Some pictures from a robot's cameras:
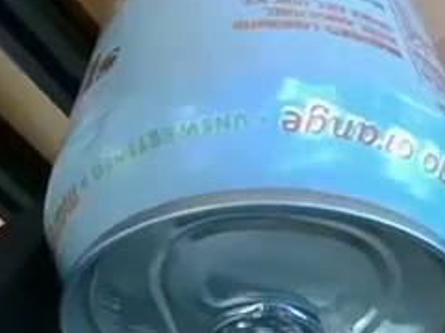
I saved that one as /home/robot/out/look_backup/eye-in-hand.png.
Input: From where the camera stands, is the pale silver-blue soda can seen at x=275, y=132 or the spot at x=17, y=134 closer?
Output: pale silver-blue soda can seen at x=275, y=132
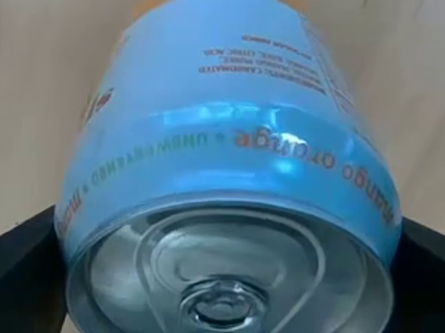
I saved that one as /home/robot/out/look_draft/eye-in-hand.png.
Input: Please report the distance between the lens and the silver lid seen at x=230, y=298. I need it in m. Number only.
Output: 0.086
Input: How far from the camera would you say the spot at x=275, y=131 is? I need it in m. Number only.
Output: 0.077
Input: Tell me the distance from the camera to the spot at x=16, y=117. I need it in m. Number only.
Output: 0.189
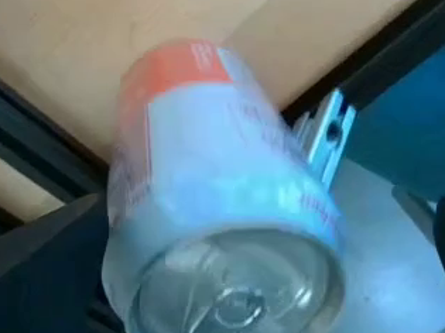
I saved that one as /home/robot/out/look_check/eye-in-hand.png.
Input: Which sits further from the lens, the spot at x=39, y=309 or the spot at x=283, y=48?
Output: spot at x=283, y=48
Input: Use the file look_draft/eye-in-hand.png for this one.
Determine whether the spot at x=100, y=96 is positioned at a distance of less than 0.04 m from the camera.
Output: No
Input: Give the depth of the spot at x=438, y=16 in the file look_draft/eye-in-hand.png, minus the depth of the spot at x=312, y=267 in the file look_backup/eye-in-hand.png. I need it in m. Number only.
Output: 0.129
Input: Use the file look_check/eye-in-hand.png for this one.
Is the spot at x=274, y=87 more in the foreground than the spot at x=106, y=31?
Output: No
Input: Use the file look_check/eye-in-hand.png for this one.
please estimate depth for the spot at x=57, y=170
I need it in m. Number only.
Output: 0.212
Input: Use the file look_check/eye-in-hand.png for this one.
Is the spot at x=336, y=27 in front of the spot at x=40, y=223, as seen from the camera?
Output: No
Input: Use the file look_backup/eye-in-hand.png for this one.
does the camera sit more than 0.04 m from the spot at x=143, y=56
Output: Yes
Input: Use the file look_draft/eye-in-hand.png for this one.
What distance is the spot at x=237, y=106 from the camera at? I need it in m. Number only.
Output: 0.078
